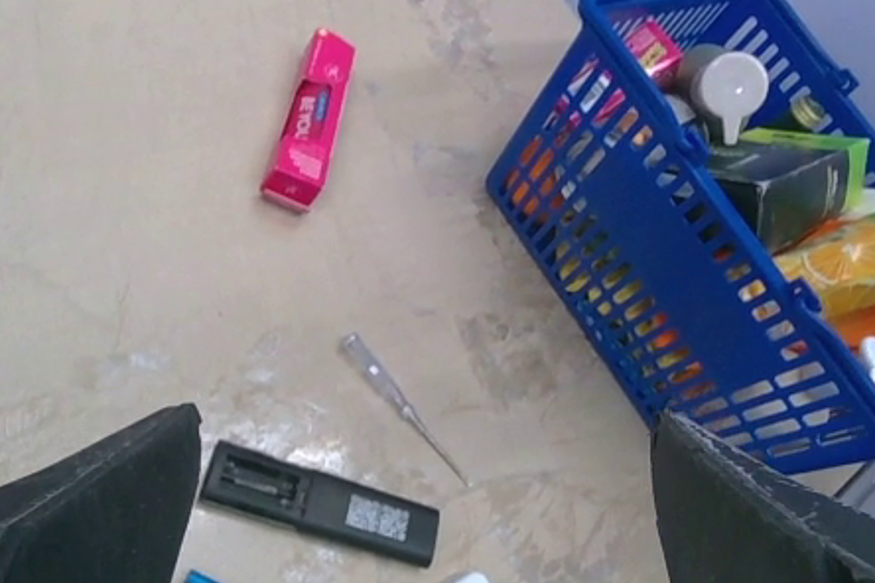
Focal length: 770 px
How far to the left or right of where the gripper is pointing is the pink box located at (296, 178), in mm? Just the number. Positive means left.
110
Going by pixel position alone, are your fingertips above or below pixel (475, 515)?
above
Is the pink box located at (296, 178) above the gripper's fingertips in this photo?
yes
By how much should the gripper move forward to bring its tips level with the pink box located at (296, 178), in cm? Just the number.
35
